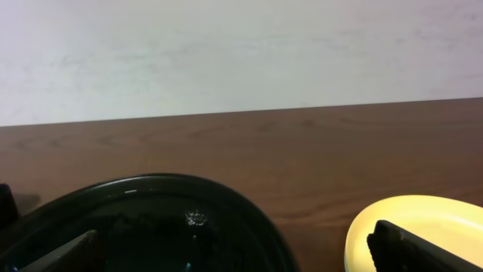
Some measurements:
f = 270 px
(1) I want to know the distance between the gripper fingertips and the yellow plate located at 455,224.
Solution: 302 mm.
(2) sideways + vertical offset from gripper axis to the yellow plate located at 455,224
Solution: Right by 234 mm, down by 116 mm.
